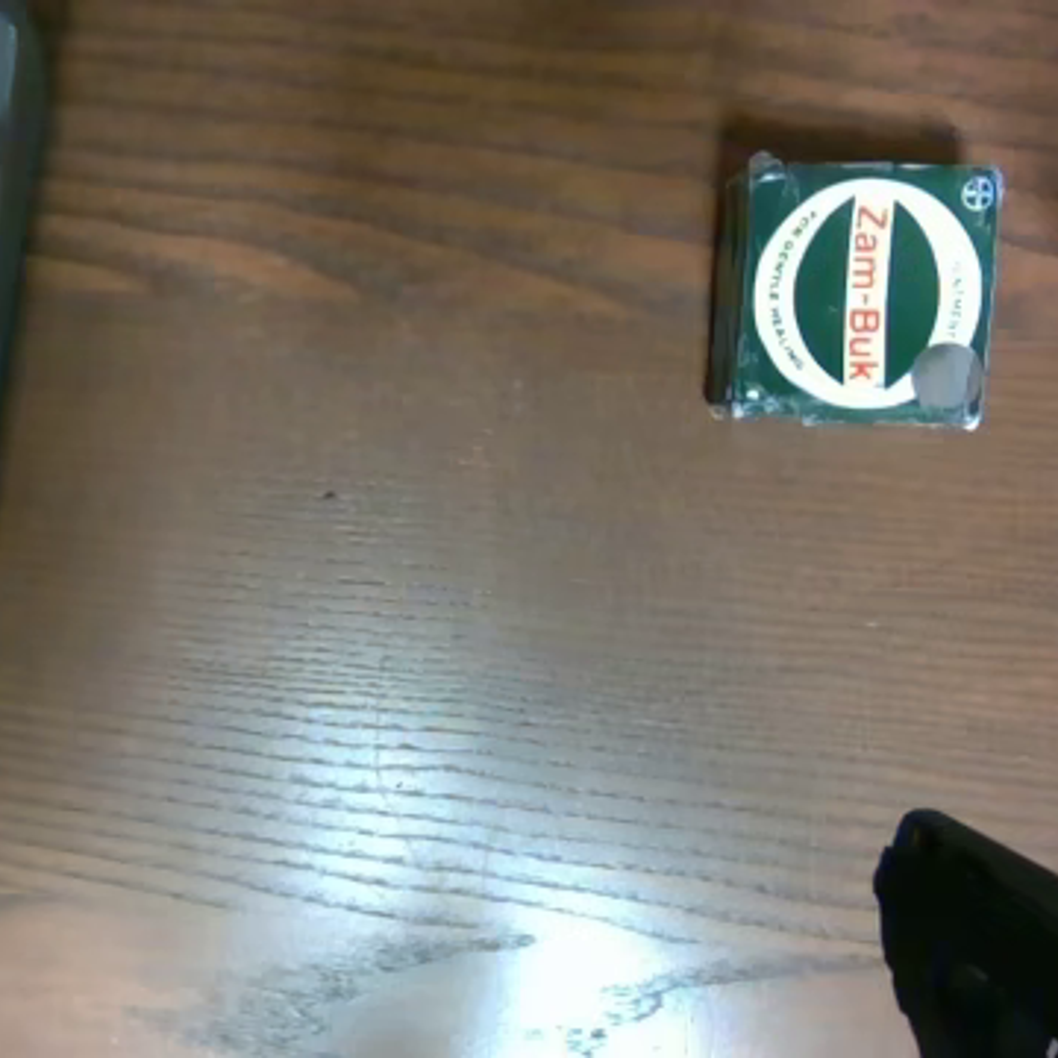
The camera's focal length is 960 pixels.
> 150mm wide hole, the green Zam-Buk tin at [856, 263] pass or not
yep
